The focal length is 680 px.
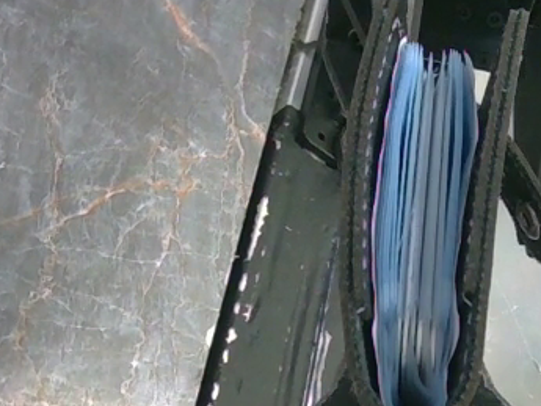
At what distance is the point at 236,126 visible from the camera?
1.475ft

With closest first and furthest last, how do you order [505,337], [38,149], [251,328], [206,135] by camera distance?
[38,149]
[251,328]
[206,135]
[505,337]

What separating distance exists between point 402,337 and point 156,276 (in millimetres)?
300

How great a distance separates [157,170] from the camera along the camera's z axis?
40.3 cm

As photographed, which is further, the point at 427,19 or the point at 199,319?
the point at 199,319

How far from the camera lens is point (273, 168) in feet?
1.493

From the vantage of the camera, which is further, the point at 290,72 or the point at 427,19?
the point at 290,72

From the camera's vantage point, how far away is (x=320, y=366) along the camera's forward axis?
420 mm

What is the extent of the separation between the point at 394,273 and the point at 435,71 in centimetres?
3.6

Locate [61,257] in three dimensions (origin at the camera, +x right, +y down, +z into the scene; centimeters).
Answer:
(-9.7, 2.7, 35.3)

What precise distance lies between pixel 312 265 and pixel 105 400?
6.24 inches

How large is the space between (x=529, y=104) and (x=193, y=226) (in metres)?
0.265

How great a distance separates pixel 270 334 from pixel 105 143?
139mm

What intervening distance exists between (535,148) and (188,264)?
0.868ft

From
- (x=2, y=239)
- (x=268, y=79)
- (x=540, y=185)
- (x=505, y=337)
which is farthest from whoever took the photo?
(x=505, y=337)

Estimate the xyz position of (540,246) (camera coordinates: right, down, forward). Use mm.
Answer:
(67, 11, 159)

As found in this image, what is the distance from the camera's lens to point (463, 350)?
9.1cm

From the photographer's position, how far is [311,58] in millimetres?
516

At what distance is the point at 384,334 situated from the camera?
0.301 feet

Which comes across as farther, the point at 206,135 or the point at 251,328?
the point at 206,135

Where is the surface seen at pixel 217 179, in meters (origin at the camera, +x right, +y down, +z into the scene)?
(-0.030, -0.013, 0.426)

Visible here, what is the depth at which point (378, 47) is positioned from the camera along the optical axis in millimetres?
107

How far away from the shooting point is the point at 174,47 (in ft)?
1.446
